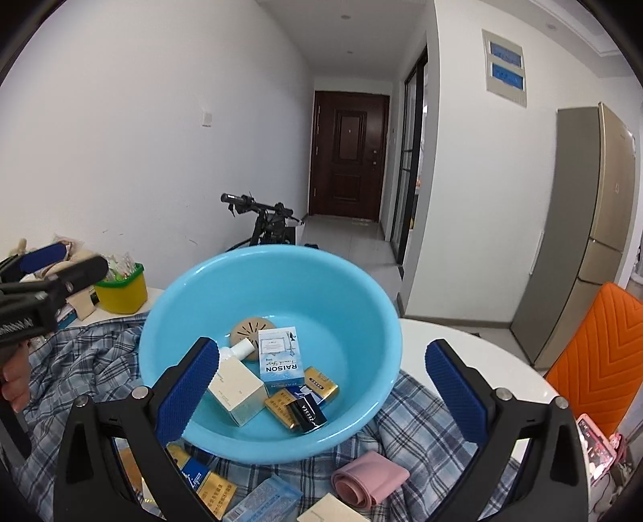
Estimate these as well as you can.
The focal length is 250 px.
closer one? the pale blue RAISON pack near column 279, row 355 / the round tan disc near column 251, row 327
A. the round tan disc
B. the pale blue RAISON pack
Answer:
B. the pale blue RAISON pack
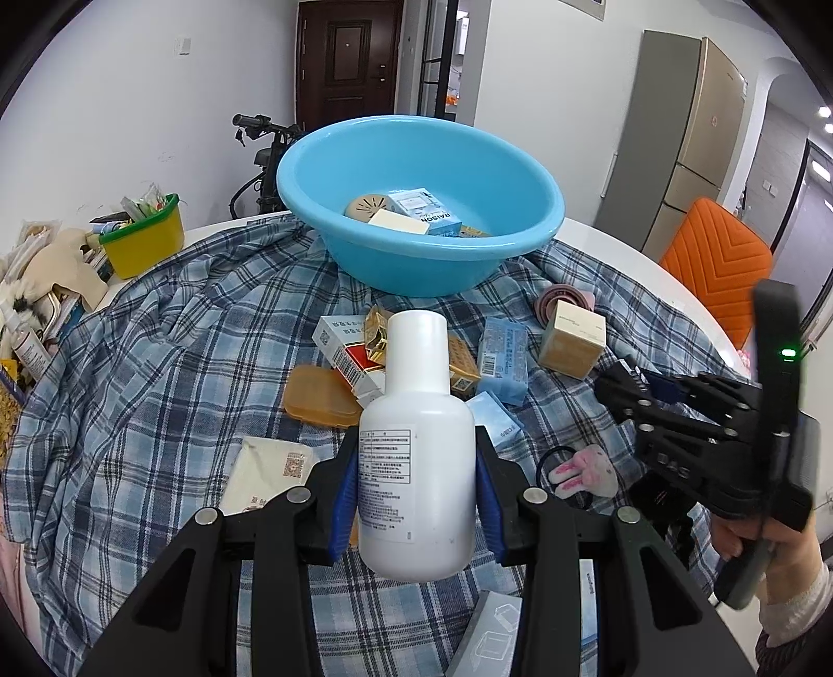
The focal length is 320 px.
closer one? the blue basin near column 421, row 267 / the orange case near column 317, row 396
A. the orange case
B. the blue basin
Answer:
A. the orange case
